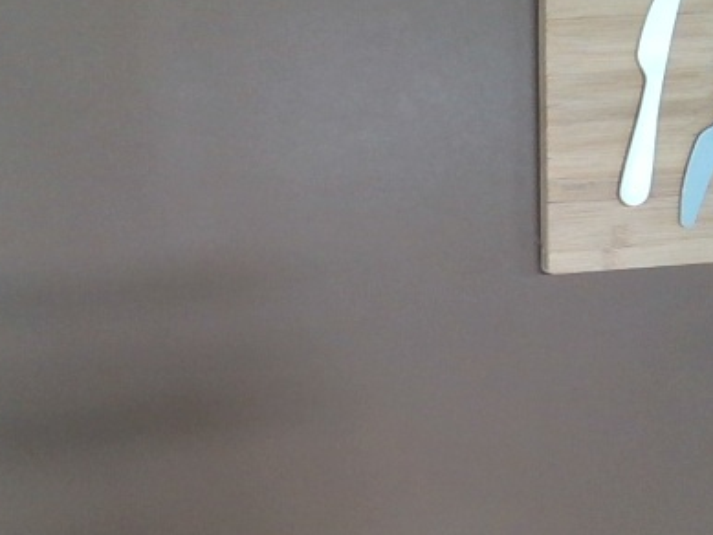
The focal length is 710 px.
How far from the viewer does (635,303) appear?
58.1 cm

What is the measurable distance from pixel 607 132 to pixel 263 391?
0.330 m

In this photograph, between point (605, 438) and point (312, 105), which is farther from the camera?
point (605, 438)

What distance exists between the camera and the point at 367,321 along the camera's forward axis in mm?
563

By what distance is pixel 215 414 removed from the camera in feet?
1.838

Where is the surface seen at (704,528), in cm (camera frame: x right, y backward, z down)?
(30.6, -61.3, 23.0)

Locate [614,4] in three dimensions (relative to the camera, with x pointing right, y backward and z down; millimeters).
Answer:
(186, -538, -189)

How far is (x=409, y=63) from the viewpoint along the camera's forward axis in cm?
54.3

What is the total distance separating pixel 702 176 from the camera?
0.561 m

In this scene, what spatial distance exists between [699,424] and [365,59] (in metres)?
0.407

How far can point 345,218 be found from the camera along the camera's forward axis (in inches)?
21.72

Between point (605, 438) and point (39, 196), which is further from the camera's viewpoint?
point (605, 438)

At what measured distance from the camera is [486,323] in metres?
0.572

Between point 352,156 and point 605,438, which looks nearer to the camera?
point 352,156

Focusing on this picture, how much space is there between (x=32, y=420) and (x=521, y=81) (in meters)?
0.463

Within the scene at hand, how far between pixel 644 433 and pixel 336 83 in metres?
0.382

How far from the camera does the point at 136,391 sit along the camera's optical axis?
552 mm

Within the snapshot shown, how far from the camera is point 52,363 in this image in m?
0.543

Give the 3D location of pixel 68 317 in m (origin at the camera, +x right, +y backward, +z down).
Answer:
(-0.224, -0.541, 0.039)

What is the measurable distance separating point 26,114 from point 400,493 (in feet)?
1.364

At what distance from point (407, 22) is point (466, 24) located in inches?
1.72
